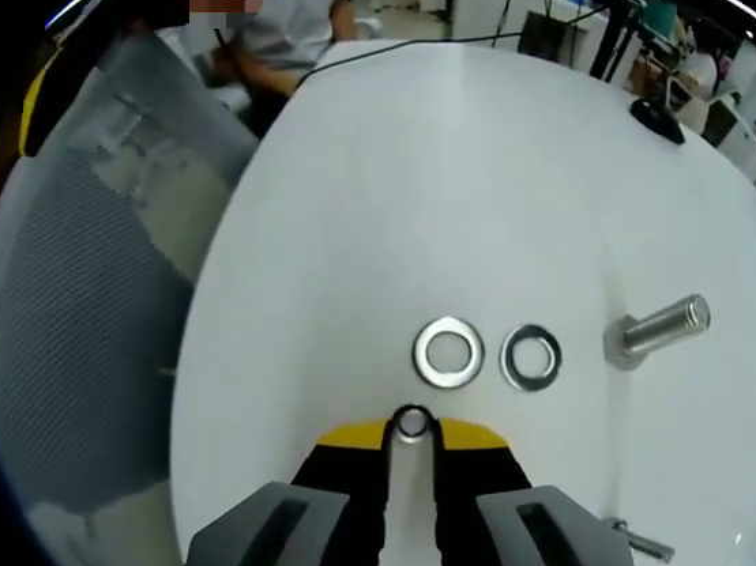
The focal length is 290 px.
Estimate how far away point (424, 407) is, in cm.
12.9
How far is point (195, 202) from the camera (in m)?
0.175
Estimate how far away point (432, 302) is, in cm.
14.9
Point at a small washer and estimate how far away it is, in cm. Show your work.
Pixel: (455, 327)
Edges: (448, 317), (448, 388)
Size in pixels = 388 − 317 = 71 px
Real size ≈ 3.5 cm
Depth = focal length × real size ÷ size in pixels = 290 × 3.5 ÷ 71 = 14.3 cm
